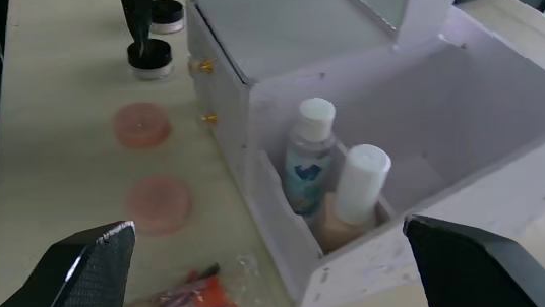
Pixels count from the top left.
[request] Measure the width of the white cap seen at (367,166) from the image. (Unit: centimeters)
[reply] 2.4 centimeters
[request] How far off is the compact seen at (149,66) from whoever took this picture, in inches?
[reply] 17.7 inches
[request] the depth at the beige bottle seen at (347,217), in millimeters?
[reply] 240 millimeters
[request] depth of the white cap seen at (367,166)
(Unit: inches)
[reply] 8.5 inches
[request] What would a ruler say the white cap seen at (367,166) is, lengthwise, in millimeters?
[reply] 48 millimeters
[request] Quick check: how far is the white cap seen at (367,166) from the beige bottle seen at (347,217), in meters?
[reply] 0.038 meters
